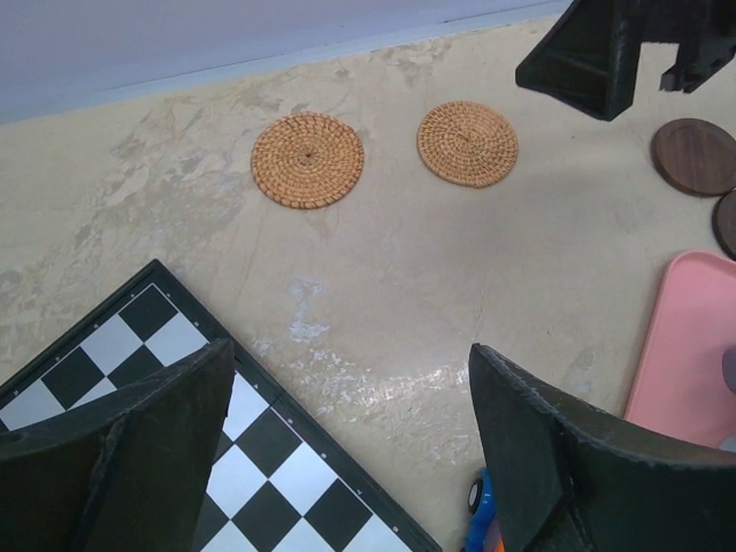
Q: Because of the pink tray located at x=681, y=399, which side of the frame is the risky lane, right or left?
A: right
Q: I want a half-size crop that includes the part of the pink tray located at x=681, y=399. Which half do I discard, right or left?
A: left
